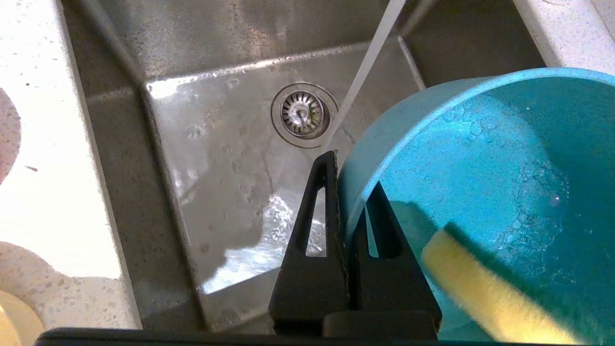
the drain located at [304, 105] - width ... 3.8 inches
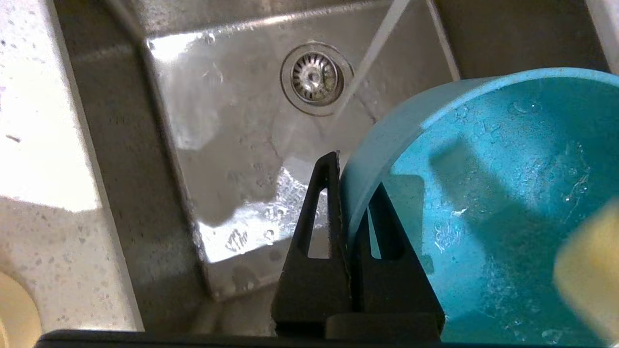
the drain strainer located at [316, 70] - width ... 3.9 inches
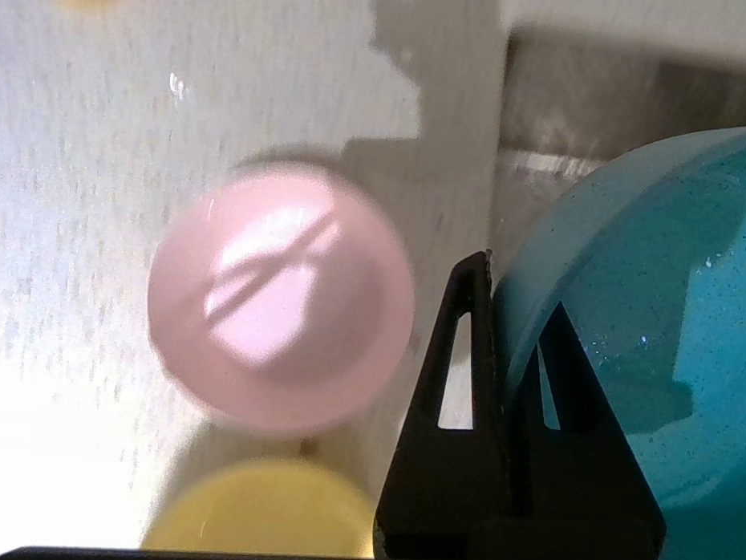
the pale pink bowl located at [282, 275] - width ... 4.8 inches
